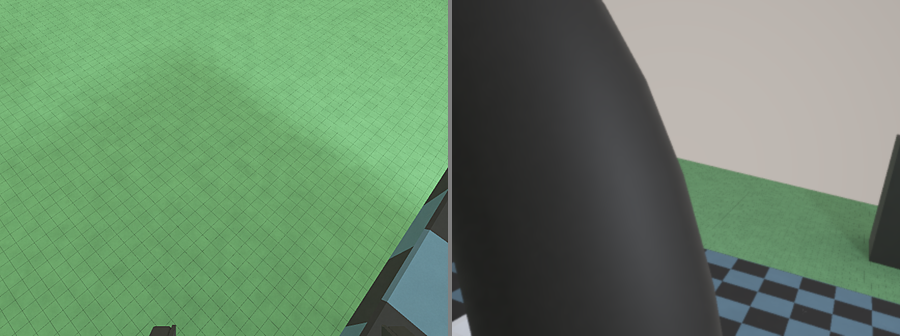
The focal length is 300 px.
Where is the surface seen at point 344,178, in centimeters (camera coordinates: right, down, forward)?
(45.2, 4.1, 111.1)

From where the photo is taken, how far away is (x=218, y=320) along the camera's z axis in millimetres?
832

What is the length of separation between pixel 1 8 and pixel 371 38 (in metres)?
1.966

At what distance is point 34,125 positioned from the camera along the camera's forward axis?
1158 mm

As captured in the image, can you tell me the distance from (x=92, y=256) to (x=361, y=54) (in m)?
1.527

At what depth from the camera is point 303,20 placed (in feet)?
5.433

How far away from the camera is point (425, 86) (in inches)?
55.84

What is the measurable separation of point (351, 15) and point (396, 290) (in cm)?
193.6

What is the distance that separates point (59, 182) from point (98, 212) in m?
0.190

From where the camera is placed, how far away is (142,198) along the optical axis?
3.348ft

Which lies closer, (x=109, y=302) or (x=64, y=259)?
(x=109, y=302)

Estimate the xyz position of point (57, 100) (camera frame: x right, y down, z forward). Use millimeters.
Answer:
(-693, -284, 1236)

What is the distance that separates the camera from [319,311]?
33.87 inches

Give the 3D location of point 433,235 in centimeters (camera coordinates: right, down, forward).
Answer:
(11.5, 3.7, 16.3)

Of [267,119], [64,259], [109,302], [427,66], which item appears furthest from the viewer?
[427,66]

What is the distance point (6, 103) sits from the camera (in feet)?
3.963

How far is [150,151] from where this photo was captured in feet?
3.689

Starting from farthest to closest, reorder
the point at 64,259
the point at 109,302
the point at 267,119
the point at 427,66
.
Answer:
the point at 427,66
the point at 267,119
the point at 64,259
the point at 109,302

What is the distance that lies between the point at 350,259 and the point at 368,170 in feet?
1.220

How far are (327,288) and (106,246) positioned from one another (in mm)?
690

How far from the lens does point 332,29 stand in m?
1.625

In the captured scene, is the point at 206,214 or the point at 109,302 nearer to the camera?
the point at 109,302
